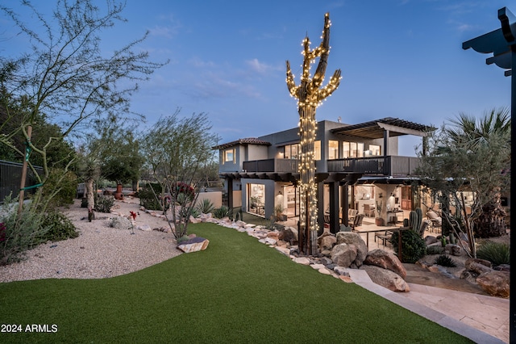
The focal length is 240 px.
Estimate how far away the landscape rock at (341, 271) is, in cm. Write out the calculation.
Endpoints: (332, 269), (349, 272)
Real size ≈ 38.9 cm
Size in the image = sqrt((349 - 332)^2 + (272 - 269)^2) = 17 px
Distance from the camera = focal length * real size / size in the image = 240 * 38.9 / 17 = 549.2 cm
